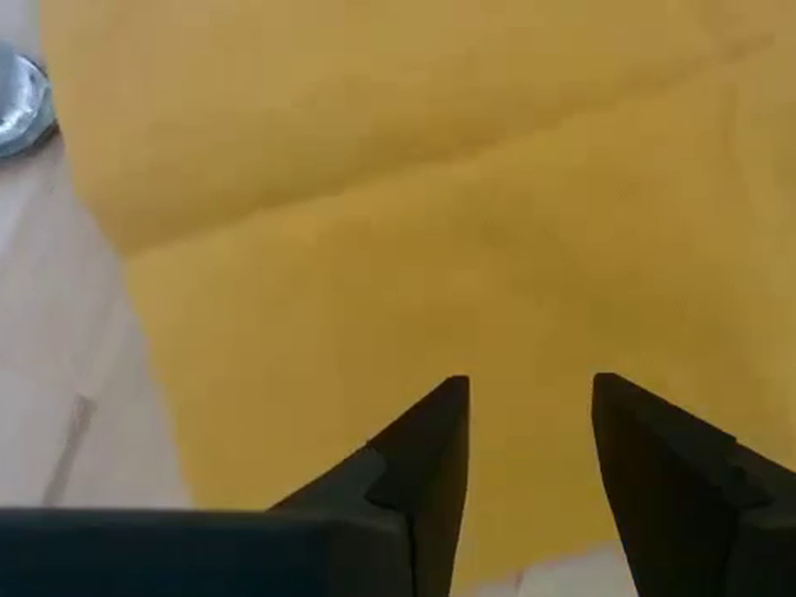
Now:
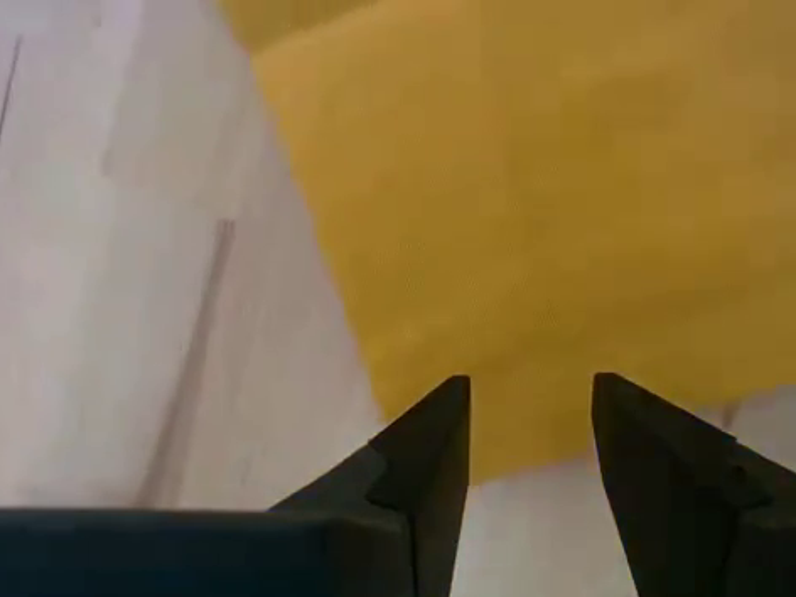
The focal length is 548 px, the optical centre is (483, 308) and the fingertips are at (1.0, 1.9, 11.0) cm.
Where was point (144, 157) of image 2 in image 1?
[10, 338]
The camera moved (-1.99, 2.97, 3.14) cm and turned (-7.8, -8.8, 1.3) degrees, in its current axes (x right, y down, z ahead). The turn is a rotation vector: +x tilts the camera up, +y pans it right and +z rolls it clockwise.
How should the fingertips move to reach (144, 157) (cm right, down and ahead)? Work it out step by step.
In image 1: (10, 338)
Lens distortion: small
Without the rotation = (10, 338) rotated by (7.8, 8.8, -1.3) degrees = (140, 273)
Disparity in y = 273 − 157 = 116 px
Pixels from centre = 273 − 308 = -35 px
Depth = (focal length × move down − pixels from centre × move ahead) ÷ disparity = (548 × 2.97 − (-35) × 3.14) ÷ 116 = (1627.56 − (-109.9)) ÷ 116 = 1737.46 ÷ 116 = 15.0 cm
Right of the camera = (x − centre x) × depth ÷ focal length = (144 − 483) × 15.0 ÷ 548 = -9.3 cm
Down from the camera = (y − centre y) × depth ÷ focal length = (157 − 308) × 15.0 ÷ 548 = -4.1 cm
Offset = (right, down, depth) − fingertips = (-9.3, -4.1, 15.0) − (1.0, 1.9, 11.0) = (-10.3, -6.0, 4.0) cm
Would closing now pinch that exact spot? no
